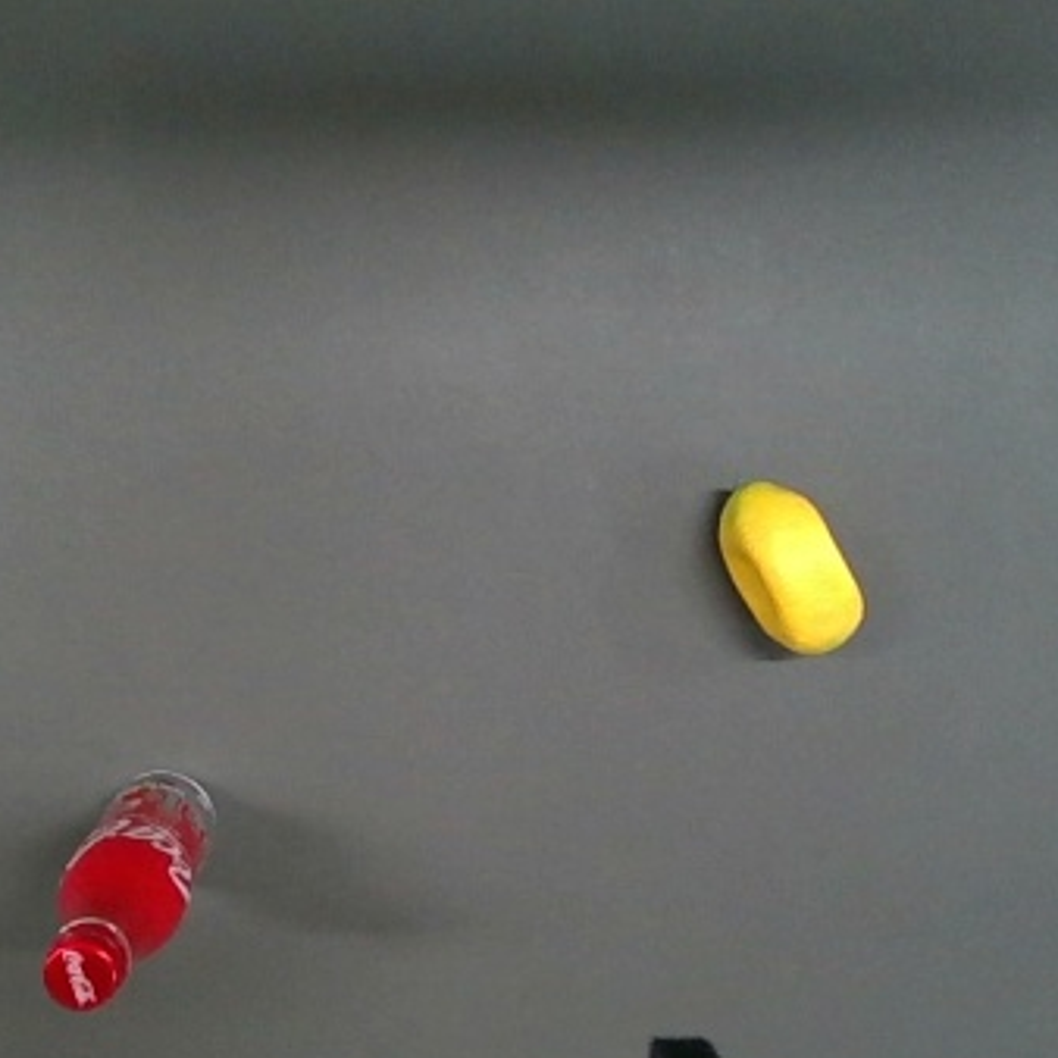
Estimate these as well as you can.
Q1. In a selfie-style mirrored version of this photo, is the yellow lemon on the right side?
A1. no

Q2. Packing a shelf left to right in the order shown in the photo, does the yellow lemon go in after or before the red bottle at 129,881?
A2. after

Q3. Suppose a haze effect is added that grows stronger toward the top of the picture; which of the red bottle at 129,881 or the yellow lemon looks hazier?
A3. the yellow lemon

